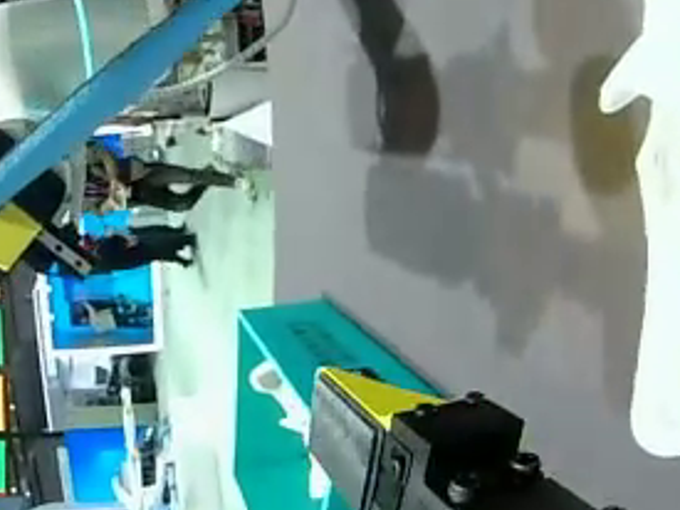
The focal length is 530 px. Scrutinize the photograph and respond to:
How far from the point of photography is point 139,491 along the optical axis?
18.407 feet

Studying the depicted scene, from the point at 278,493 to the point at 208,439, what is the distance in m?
4.89

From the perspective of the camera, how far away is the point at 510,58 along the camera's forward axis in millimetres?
394

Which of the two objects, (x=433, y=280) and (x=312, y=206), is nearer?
(x=433, y=280)

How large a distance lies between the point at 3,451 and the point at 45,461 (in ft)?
2.18

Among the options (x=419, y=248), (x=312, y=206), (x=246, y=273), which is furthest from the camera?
(x=246, y=273)

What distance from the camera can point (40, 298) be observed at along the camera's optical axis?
6506 millimetres

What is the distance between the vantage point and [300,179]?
860 mm

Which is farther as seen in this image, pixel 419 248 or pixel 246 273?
pixel 246 273

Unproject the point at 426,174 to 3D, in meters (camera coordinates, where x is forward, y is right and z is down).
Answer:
(0.535, 0.092, -0.079)

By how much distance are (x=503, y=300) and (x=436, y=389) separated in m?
0.14

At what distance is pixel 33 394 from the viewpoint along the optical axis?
6489 millimetres

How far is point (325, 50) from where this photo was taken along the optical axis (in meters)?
0.71

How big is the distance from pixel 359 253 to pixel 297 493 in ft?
1.29

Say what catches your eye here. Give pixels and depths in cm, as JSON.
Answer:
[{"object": "insole", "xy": [28, 162], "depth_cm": 14.8}]

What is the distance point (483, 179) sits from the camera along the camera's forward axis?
453mm

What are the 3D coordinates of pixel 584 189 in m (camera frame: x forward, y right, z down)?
(0.348, 0.181, -0.039)

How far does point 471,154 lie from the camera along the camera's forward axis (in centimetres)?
46.5
